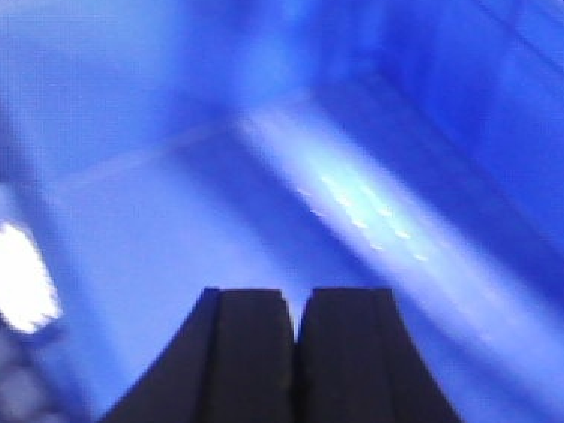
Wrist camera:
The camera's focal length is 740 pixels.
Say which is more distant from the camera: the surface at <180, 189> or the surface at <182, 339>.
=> the surface at <180, 189>
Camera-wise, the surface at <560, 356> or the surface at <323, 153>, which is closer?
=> the surface at <560, 356>
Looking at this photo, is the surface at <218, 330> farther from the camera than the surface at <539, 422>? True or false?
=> false
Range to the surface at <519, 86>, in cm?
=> 46.4 cm
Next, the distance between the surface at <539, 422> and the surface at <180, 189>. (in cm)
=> 26.1 cm
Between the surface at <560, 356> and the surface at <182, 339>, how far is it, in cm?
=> 36.6 cm
